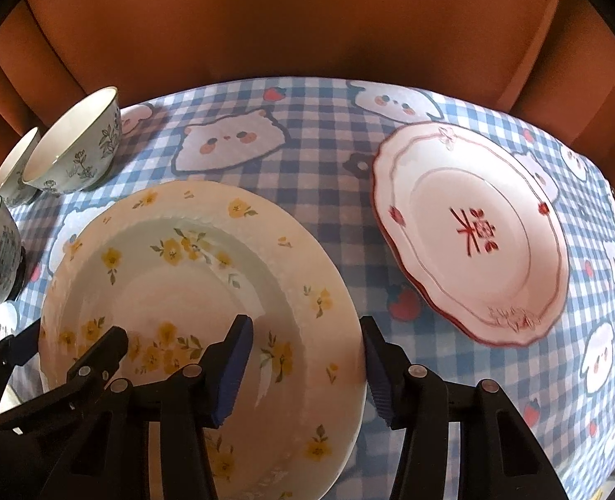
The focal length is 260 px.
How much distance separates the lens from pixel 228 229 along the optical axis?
12.4 cm

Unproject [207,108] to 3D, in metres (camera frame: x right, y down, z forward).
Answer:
(-0.107, -0.154, 0.231)

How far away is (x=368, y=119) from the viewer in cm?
21.9

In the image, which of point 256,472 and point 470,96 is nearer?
point 256,472

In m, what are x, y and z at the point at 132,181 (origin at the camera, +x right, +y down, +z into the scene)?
(-0.159, -0.064, 0.187)

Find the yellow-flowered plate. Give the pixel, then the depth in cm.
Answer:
(190,304), 12.9 cm

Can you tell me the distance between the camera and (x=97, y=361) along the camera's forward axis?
0.269 feet

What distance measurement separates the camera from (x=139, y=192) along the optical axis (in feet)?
0.438

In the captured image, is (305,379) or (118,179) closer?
(305,379)

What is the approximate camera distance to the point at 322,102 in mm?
231

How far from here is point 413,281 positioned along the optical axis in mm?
115

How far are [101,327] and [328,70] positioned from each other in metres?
0.327

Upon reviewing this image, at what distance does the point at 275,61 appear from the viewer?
0.759 feet

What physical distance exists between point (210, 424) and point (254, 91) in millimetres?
291

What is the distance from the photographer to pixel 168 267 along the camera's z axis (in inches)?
5.33

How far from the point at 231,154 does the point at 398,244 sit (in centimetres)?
15.3

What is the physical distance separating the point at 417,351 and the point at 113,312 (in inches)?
7.44

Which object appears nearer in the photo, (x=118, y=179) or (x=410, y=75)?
(x=118, y=179)
